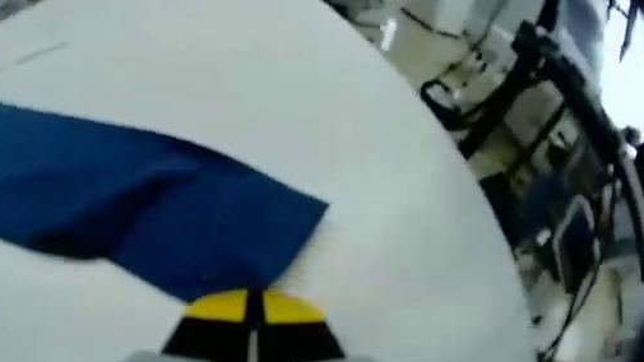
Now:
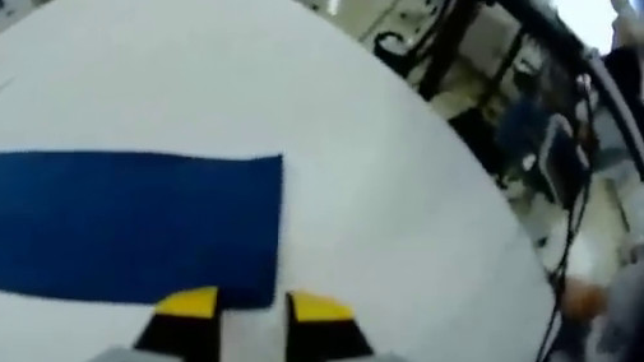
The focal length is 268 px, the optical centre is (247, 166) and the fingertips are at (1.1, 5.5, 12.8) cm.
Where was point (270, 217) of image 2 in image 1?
[293, 238]
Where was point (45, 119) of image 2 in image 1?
[93, 92]
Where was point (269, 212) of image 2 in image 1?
[293, 234]
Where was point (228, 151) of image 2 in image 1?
[264, 164]
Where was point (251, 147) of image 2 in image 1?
[285, 167]
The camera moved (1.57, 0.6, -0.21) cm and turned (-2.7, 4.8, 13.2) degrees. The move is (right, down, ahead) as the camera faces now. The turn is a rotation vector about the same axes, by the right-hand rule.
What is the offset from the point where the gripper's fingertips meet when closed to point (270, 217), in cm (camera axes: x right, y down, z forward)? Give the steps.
Same point in image 1: (293, 238)
Lens distortion: too large to triangulate
Estimated depth ≈ 14.6 cm
Right of the camera = (x - centre x) × depth / focal length = (270 - 247) × 14.6 / 268 = 1.3 cm
Down from the camera = (y - centre y) × depth / focal length = (217 - 166) × 14.6 / 268 = 2.8 cm
Offset = (right, down, depth) - fingertips = (1.3, 2.8, 14.6) - (1.1, 5.5, 12.8) = (0.2, -2.7, 1.8) cm
Between the fingers? no
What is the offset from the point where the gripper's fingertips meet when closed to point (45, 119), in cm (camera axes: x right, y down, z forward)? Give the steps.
Same point in image 1: (93, 92)
Lens distortion: too large to triangulate
Estimated depth ≈ 21.6 cm
Right of the camera ≈ -21.0 cm
Down from the camera ≈ -4.9 cm
Offset = (right, down, depth) - fingertips = (-21.0, -4.9, 21.6) - (1.1, 5.5, 12.8) = (-22.1, -10.4, 8.8) cm
Between the fingers? no
